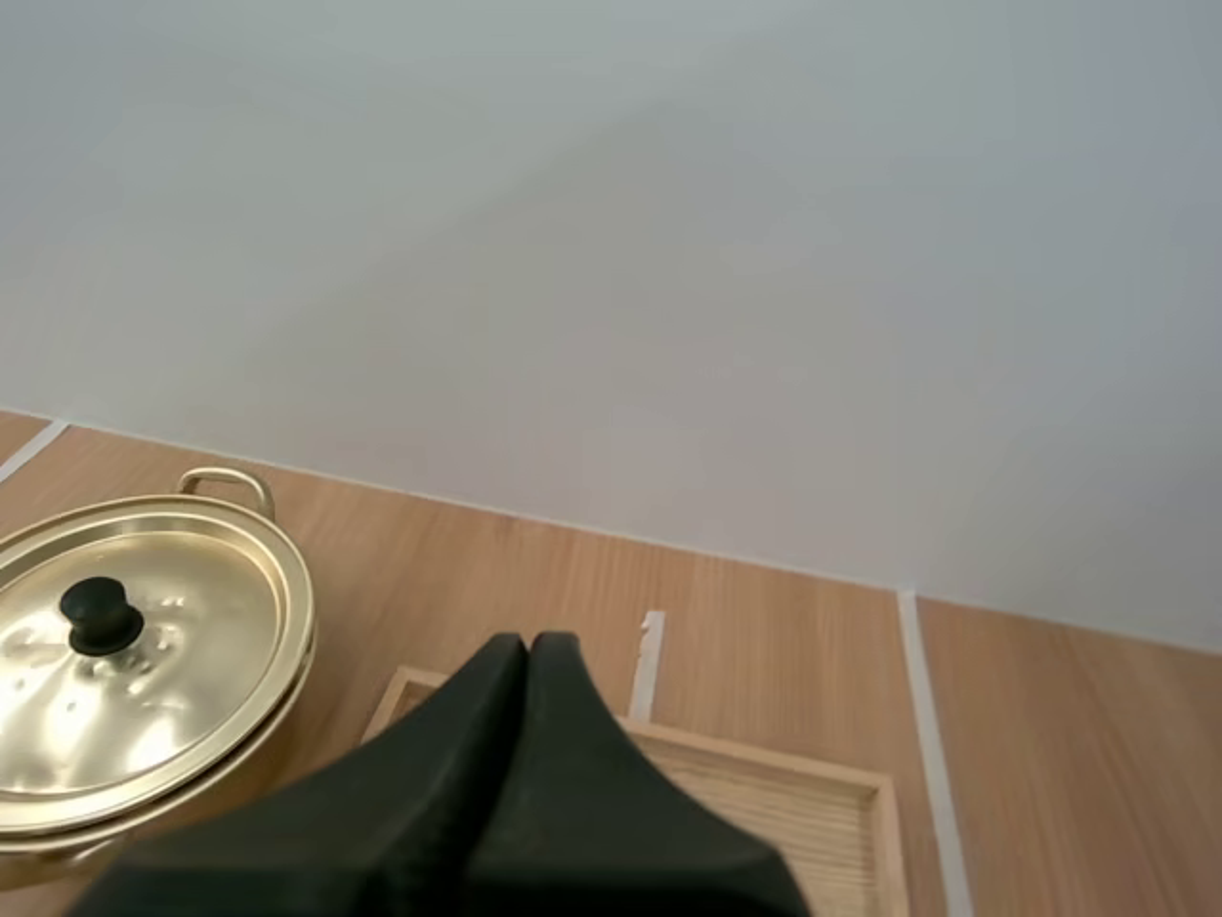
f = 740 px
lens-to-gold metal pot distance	322 mm.
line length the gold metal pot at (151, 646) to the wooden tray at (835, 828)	329 mm.
